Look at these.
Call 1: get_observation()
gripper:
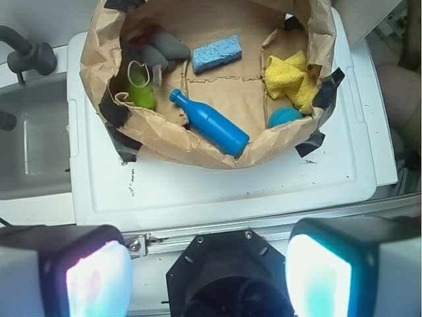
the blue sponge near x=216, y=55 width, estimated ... 32 mm
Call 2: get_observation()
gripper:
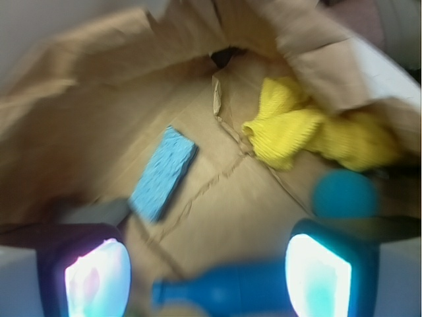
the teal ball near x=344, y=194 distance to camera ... 133 mm
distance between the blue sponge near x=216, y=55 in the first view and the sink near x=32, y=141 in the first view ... 299 mm
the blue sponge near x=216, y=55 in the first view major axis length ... 67 mm
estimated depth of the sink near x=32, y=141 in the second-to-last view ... 316 mm
